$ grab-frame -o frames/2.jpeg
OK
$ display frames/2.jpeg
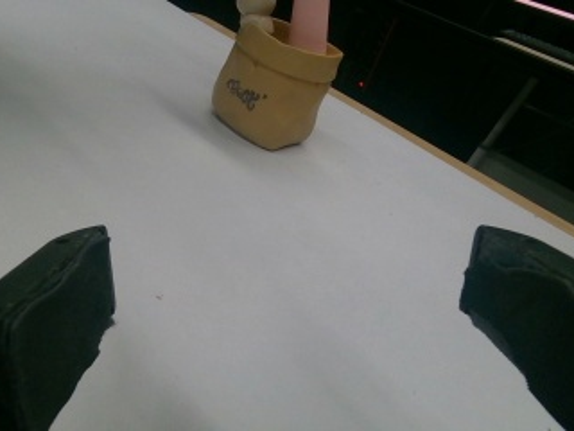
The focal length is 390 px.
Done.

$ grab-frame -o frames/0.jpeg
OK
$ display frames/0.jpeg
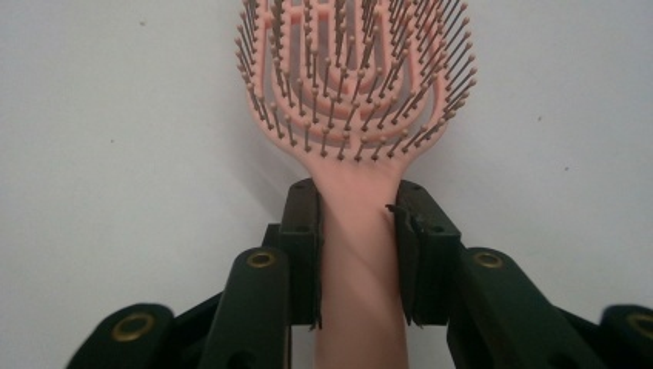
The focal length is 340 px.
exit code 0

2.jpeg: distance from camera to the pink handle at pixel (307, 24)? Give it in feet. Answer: approximately 0.9 feet
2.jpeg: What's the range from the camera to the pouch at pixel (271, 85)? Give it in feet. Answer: approximately 0.9 feet
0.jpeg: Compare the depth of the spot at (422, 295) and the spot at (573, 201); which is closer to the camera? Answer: the spot at (422, 295)
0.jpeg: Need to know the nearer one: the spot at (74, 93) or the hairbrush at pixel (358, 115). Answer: the hairbrush at pixel (358, 115)
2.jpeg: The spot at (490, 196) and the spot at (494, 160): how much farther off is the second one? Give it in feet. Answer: approximately 3.9 feet
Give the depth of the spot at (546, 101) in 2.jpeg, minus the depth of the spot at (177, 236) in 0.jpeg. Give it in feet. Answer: 4.4 feet
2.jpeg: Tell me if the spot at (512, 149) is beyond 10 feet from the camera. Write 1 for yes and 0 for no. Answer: 0
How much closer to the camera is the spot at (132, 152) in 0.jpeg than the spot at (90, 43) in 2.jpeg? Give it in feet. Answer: 0.7 feet
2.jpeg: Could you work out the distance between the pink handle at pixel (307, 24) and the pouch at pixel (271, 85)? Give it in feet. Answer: approximately 0.2 feet
